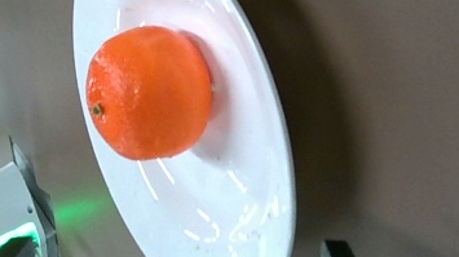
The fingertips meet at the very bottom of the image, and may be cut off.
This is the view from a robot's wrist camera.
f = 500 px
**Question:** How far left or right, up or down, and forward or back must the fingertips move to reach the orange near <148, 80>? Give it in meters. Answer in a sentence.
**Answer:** I can touch the orange near <148, 80> with my fingertips by moving 0.020 m to the left, 0.046 m up and 0.080 m forward.

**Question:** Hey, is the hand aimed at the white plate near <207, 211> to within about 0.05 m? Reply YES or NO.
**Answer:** YES

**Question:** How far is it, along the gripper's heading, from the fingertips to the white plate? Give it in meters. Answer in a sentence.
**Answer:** The axial distance from the jaws to the white plate is 0.120 m.

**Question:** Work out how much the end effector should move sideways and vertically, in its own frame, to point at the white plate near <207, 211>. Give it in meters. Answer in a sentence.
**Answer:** To line the gripper up with the white plate near <207, 211> in its own frame, it should move 0.007 m to the right and 0.035 m down.

